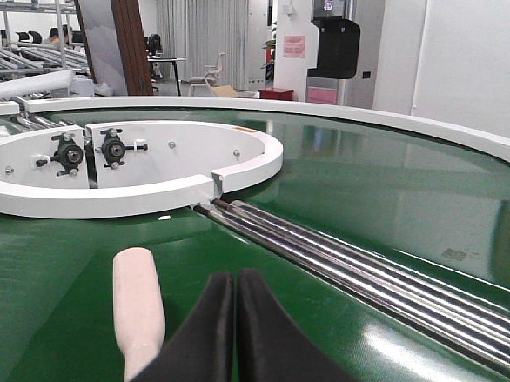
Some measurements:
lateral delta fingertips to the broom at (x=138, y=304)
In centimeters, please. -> 6.9cm to the left to line up with the broom at (x=138, y=304).
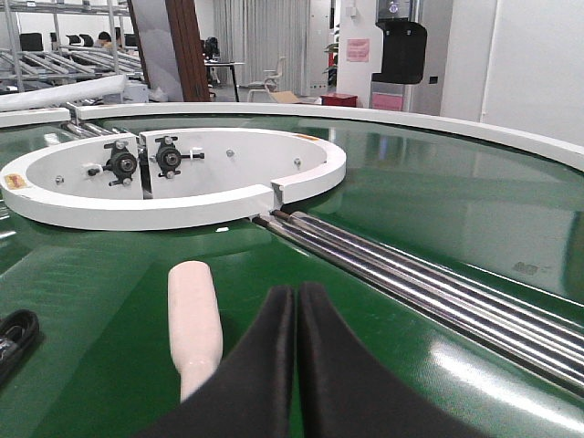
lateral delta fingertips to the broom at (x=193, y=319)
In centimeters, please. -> 7.0cm to the left to line up with the broom at (x=193, y=319).
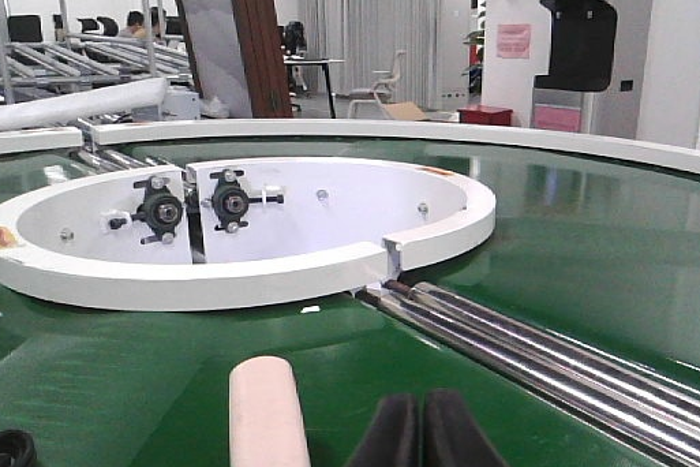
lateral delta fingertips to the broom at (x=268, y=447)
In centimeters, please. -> 7.0cm to the left to line up with the broom at (x=268, y=447).
